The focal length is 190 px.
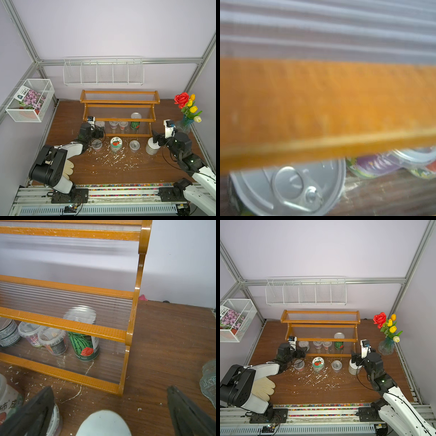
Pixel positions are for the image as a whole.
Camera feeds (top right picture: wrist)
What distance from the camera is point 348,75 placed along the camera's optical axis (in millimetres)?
46

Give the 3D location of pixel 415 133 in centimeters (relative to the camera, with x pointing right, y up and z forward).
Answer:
(1.7, -0.5, 4.5)

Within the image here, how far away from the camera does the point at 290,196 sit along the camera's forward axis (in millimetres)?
103

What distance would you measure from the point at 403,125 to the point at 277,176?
8.3 centimetres

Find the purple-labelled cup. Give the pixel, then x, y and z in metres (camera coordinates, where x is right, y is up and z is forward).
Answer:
(373,163), at (0.036, -0.045, 0.177)

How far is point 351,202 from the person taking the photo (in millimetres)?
199

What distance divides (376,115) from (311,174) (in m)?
0.085

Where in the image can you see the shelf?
[270, 105]

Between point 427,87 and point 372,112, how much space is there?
0.81 inches

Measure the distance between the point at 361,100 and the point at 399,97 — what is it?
1.0 centimetres

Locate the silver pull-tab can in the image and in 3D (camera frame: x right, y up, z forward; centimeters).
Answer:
(288,193), at (-2.2, -4.5, 10.4)

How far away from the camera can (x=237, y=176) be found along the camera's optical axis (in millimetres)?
94

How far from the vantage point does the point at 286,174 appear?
10.9cm

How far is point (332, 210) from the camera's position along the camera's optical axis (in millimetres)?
186

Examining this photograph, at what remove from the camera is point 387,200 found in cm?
21.9

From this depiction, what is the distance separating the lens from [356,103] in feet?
0.138

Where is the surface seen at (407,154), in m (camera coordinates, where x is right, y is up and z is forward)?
(0.056, -0.032, 0.158)
